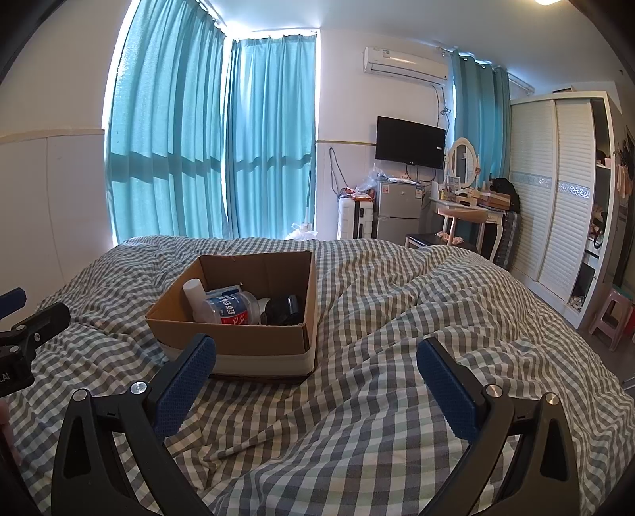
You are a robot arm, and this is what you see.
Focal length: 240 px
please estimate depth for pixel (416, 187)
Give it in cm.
Around 191.2cm.
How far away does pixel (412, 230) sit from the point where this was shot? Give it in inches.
Around 79.8in.
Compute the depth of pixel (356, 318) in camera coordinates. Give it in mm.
Around 381mm.
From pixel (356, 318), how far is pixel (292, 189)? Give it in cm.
Around 220.3cm.
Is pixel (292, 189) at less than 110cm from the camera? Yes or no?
No.
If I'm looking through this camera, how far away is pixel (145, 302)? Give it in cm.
Around 37.9cm.
